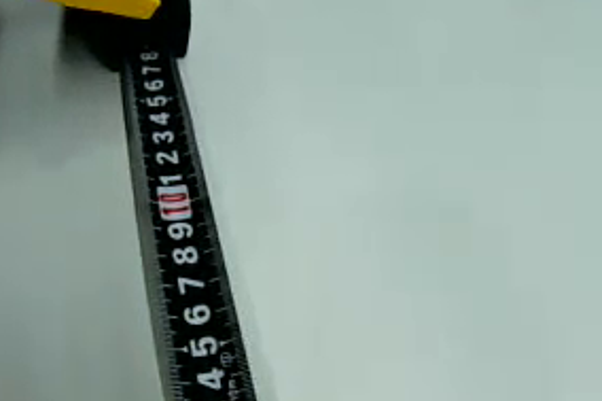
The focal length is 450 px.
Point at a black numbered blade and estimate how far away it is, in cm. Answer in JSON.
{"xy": [204, 365], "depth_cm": 11.7}
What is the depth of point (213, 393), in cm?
11.4
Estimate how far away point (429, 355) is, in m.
0.137
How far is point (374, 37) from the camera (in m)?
0.193
